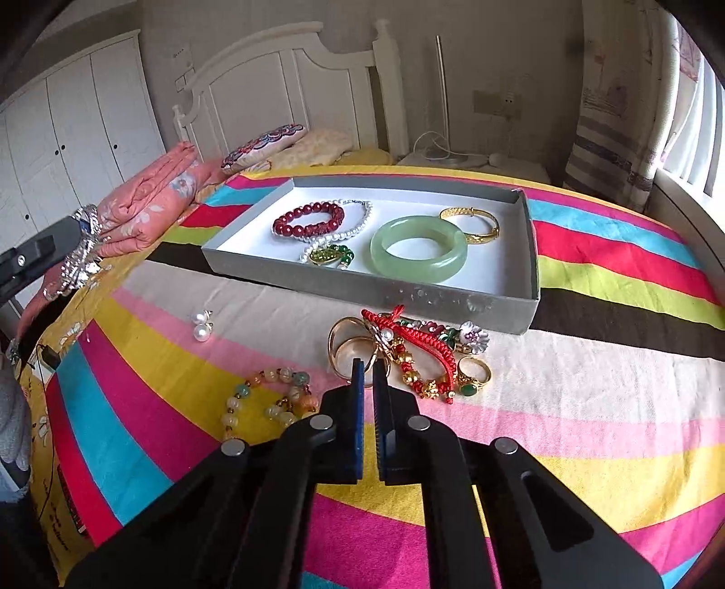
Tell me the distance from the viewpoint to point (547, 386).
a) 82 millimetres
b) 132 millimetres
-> b
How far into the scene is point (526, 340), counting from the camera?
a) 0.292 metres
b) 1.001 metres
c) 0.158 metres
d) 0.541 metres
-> c
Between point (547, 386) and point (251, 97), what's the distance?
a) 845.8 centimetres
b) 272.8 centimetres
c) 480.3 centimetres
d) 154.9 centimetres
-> d
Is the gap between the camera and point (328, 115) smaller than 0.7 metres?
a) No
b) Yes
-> a
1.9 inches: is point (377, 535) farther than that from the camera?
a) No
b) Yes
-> b
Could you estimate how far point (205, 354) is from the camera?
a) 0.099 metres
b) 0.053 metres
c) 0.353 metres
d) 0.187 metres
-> d
